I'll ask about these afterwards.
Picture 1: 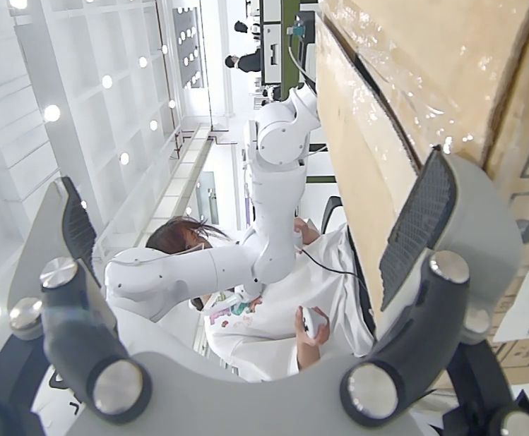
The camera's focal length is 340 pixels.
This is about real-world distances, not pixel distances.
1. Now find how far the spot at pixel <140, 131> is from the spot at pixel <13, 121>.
2.70 metres.
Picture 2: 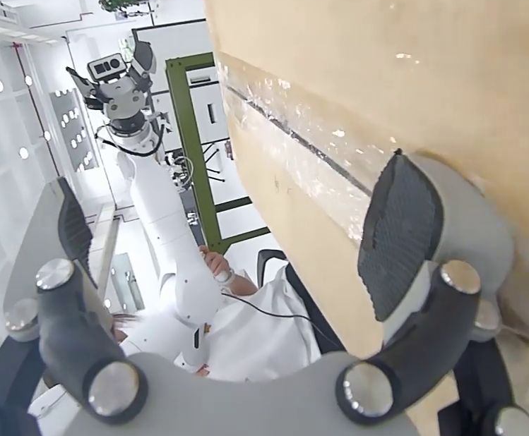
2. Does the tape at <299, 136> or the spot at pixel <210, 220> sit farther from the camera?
The spot at pixel <210, 220>.
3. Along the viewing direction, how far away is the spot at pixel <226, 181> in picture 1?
7.01 metres.
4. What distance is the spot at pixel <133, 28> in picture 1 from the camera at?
6.21 metres.
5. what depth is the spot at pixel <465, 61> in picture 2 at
0.07 metres.
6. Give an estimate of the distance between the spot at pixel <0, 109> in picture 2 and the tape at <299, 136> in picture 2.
7.47 metres.
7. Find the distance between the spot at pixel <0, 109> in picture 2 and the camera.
5.59 metres.
